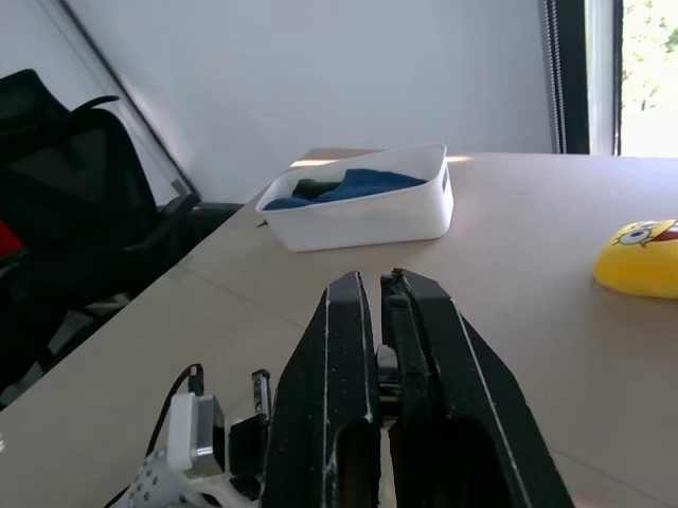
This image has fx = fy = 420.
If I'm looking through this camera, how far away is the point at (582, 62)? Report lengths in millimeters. 628 millimeters.
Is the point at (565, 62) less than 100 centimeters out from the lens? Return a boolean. True
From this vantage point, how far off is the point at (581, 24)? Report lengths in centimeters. 60.2 centimeters.
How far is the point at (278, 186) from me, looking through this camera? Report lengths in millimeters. 628 millimeters.
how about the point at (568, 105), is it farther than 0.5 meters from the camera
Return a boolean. True
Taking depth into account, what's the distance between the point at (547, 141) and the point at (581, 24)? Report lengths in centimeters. 20.1 centimeters.
